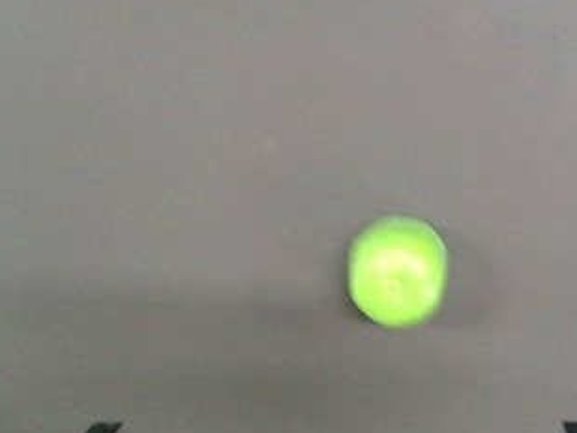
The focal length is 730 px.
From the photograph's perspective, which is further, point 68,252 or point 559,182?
point 68,252

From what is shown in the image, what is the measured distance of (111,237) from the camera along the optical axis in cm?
57.6

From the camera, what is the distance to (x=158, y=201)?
0.565 meters

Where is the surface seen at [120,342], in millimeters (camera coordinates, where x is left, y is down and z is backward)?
(129, 98, -592)

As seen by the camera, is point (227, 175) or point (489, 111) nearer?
point (489, 111)

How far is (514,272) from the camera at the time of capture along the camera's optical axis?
0.532 m

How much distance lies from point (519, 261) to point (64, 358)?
365mm

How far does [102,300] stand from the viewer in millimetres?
588

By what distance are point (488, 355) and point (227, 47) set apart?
0.303m

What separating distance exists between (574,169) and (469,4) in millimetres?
142

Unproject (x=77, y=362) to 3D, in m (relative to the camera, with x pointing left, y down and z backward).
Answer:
(0.164, 0.115, -0.601)

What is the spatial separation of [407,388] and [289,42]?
27.9 centimetres

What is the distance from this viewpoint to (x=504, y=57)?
1.650 ft

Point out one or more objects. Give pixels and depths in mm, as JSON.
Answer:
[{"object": "apple", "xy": [396, 270], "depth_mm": 481}]

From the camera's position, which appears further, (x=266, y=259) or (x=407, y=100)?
(x=266, y=259)

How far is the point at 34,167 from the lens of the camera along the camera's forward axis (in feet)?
1.886

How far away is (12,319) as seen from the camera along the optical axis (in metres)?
0.602

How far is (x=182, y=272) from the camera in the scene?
1.879 feet
